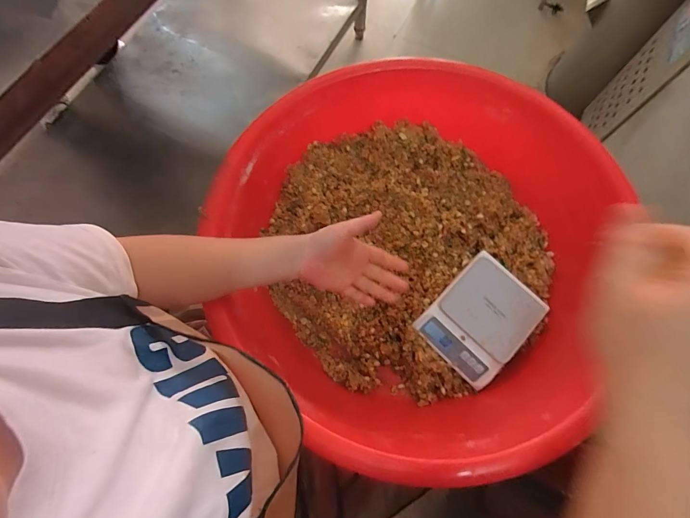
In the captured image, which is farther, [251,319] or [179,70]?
[179,70]

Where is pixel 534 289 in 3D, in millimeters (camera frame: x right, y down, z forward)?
(330, 52, 587)

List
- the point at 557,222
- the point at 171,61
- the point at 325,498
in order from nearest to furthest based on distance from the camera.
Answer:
the point at 325,498, the point at 557,222, the point at 171,61

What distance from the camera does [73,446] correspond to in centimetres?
17.8

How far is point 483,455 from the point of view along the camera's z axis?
1.296 feet

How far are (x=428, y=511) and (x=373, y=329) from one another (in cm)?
65.4

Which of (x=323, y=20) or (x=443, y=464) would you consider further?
(x=323, y=20)

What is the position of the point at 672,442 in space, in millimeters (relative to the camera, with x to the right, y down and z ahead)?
(181, 101, 186)

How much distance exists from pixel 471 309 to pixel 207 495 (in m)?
0.46

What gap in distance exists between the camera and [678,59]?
0.70 metres

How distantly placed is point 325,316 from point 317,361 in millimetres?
83

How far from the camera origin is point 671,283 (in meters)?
0.19

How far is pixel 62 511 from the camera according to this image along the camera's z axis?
155 millimetres

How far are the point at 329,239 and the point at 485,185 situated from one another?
35.2 centimetres

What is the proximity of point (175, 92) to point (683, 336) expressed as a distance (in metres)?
1.51

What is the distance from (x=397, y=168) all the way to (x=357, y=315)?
276 millimetres

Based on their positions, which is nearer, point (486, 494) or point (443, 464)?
point (443, 464)

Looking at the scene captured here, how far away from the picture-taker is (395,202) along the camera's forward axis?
0.63 m

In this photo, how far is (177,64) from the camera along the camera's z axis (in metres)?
1.26

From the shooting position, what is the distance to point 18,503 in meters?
0.14

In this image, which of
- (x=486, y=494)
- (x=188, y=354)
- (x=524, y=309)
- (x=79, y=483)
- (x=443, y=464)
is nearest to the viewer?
(x=79, y=483)

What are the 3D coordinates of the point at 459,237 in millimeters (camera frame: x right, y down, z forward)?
(207, -40, 609)

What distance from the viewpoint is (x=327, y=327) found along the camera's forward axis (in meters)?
0.60
